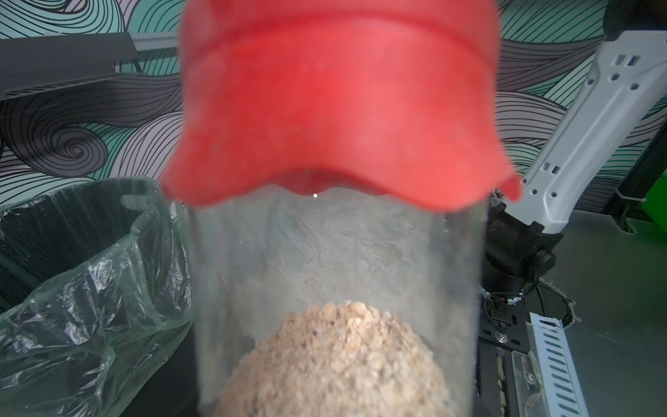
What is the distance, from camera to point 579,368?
0.303 meters

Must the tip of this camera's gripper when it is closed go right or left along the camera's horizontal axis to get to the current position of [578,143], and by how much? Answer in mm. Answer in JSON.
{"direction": "right", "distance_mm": 261}

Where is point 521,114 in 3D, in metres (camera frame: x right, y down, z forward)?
(0.429, -0.205, 0.521)

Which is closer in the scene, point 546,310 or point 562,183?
point 562,183

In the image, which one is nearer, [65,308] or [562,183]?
[65,308]

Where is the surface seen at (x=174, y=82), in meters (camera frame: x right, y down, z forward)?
(-0.408, -0.322, 0.616)

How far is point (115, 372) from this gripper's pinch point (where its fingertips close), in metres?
0.176

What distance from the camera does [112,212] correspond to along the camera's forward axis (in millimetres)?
292

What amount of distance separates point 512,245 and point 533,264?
40 millimetres

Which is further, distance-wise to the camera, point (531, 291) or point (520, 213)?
point (531, 291)

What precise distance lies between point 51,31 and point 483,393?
2.854ft

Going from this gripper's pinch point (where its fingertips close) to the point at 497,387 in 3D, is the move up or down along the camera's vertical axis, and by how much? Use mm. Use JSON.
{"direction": "down", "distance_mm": 156}

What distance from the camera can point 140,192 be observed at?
273mm

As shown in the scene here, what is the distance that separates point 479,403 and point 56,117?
0.717 meters

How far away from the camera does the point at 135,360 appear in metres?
0.176

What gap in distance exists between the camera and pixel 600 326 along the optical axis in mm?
340

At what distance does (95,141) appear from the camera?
0.504 m

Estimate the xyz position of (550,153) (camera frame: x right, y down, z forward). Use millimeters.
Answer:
(249, -63, 263)

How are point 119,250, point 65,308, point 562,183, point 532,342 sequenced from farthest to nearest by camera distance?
1. point 532,342
2. point 562,183
3. point 119,250
4. point 65,308

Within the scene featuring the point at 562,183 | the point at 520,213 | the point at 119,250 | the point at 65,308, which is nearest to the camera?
the point at 65,308

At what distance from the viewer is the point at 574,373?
0.300 metres

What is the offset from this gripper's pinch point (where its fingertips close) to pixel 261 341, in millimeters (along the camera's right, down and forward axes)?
(-73, 79, 156)

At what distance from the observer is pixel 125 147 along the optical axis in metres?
0.552

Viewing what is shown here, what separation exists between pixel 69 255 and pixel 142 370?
20.5 centimetres

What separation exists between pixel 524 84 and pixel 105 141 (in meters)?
0.917

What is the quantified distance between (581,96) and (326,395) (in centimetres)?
35.2

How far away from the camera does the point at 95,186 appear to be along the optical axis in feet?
0.912
